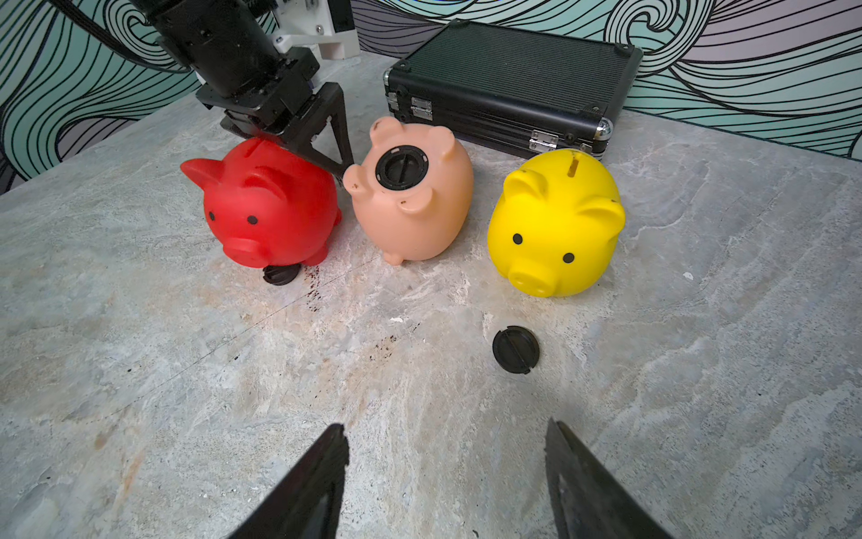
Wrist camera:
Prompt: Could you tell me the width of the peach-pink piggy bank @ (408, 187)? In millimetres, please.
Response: 97 mm.

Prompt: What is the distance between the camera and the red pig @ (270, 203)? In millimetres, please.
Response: 250 mm.

